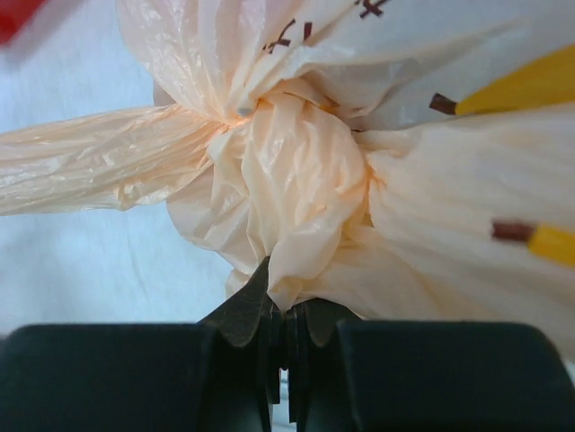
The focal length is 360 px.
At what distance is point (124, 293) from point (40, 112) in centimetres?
21.0

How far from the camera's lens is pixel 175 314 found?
34.6cm

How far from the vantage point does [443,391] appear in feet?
0.096

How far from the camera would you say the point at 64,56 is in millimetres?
332

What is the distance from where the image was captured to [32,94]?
1.206 feet

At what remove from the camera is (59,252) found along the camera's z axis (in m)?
0.413

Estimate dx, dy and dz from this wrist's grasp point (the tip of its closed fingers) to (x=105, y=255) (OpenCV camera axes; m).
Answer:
(-0.189, 0.024, 0.225)

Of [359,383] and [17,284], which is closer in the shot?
[359,383]

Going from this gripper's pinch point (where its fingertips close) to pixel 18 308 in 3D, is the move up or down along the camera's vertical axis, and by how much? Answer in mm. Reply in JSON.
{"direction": "down", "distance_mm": 114}

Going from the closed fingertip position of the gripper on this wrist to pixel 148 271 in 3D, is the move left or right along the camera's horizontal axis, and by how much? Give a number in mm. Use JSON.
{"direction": "left", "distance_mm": 132}

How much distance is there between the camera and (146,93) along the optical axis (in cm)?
29.6

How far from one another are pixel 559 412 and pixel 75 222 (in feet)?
1.432

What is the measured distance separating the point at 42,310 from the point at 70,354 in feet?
1.780

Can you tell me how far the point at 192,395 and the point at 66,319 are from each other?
0.503 m

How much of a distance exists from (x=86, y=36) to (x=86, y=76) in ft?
0.113

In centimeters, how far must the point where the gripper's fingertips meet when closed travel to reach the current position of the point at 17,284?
49.8

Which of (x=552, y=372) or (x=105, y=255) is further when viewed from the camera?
(x=105, y=255)

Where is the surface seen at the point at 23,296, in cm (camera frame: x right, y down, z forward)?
(-36.0, 11.2, 48.0)

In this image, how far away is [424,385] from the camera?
30 millimetres

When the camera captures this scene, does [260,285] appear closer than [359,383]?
No

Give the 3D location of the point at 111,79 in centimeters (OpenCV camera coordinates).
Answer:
(-15.4, -12.0, 31.0)

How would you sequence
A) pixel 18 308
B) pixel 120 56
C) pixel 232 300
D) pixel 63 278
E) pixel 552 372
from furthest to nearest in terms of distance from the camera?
pixel 18 308, pixel 63 278, pixel 120 56, pixel 232 300, pixel 552 372

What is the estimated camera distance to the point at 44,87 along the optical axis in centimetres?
35.6

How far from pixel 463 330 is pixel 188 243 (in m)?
0.300

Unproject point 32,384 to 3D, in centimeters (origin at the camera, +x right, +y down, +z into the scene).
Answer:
(-2.1, 1.4, 3.0)

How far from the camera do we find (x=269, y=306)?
92 mm

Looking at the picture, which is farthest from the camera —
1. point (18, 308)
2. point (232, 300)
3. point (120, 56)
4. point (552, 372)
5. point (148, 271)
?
point (18, 308)
